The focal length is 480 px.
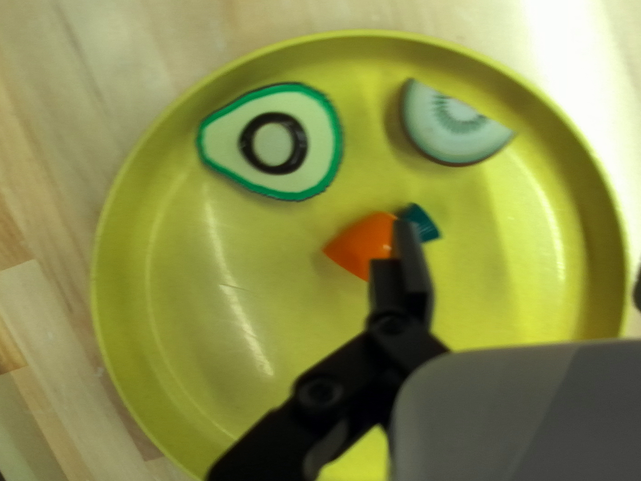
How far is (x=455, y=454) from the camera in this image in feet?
0.208

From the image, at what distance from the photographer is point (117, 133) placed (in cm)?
23.4

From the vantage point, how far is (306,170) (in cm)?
20.1

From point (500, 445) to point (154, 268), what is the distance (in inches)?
8.41

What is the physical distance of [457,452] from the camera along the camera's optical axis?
6.3 cm

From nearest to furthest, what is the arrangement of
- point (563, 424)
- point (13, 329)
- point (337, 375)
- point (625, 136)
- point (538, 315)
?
1. point (563, 424)
2. point (337, 375)
3. point (625, 136)
4. point (538, 315)
5. point (13, 329)

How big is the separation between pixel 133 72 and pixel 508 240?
196mm

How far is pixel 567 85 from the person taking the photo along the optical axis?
0.211 m

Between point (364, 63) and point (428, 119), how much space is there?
39 mm

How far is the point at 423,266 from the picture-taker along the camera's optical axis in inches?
4.80

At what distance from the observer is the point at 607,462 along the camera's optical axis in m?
0.059

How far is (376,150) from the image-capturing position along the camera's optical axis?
22.2 cm

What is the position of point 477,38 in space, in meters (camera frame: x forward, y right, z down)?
(0.209, 0.070, -0.090)

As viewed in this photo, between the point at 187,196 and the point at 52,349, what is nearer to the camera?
the point at 187,196

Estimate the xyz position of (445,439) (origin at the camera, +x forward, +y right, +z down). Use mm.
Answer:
(65, 17, 28)

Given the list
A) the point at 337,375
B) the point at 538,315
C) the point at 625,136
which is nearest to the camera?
the point at 337,375

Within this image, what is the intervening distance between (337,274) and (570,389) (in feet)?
0.570

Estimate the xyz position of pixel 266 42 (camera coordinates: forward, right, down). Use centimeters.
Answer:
(21.7, -2.4, -9.0)

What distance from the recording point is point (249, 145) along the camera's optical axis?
199 millimetres

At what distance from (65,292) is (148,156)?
9.9cm

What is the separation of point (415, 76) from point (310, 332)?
137 mm

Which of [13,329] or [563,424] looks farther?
[13,329]

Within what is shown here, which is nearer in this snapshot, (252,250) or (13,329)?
(252,250)
